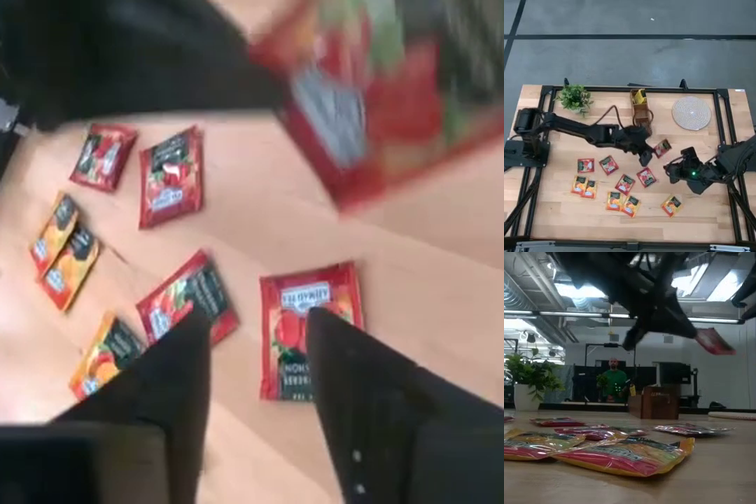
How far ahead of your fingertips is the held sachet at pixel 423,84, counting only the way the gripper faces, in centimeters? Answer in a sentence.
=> That'd be 3.3cm.
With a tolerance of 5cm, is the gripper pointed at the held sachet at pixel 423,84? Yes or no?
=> No.
